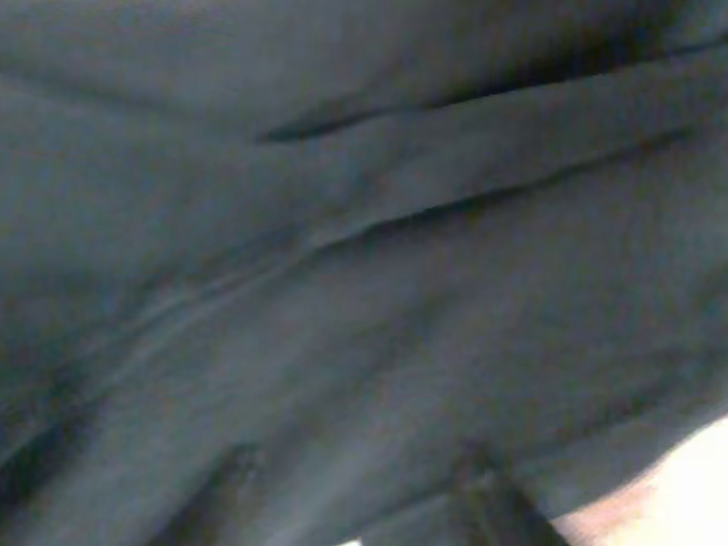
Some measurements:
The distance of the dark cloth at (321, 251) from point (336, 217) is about 0.4 inches.
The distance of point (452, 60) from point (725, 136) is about 4.1 inches.
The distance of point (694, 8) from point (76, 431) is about 10.1 inches.
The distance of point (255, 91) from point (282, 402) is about 3.5 inches.
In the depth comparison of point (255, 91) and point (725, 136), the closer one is point (255, 91).
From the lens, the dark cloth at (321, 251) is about 7.2 inches away.
